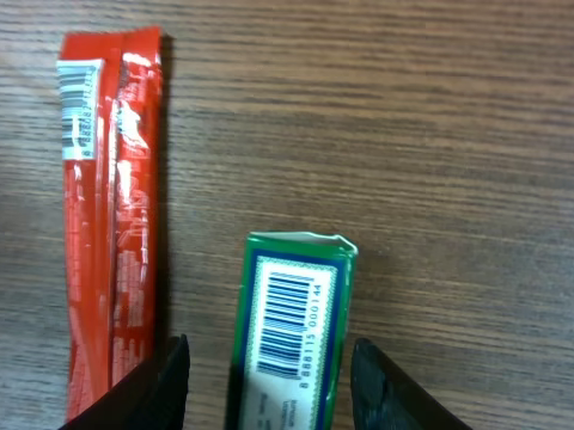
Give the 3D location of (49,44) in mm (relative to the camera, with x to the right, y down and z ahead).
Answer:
(-78, -56, 123)

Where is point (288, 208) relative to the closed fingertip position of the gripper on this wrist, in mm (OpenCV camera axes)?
(5, -37, 25)

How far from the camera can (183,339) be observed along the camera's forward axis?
90 mm

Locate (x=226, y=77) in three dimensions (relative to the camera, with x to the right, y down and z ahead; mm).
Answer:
(-19, -43, 120)

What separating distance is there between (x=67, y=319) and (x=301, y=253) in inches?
3.50

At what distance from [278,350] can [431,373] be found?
0.191 ft

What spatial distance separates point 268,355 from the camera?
0.087m

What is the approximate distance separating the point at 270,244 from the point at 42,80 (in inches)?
3.91

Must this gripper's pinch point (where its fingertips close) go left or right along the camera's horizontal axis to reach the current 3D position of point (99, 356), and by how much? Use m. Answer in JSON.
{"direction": "left", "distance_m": 0.051}

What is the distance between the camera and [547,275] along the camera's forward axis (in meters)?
0.117

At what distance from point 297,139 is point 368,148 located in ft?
0.072

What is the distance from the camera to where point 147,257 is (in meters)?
0.115

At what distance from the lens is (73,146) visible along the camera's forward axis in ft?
0.377

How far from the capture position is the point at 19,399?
126mm

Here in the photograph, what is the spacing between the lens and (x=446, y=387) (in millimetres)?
119

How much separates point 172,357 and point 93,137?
73mm

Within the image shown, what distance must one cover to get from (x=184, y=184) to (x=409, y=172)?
0.069 metres

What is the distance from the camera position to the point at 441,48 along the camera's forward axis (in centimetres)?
11.7

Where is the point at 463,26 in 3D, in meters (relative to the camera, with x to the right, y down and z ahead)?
(0.052, -0.056, 0.117)

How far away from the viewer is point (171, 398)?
0.079 m

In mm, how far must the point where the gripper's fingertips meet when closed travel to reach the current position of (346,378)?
38

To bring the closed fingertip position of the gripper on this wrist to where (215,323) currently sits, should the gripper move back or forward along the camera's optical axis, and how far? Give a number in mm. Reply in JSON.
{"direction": "forward", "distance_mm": 27}
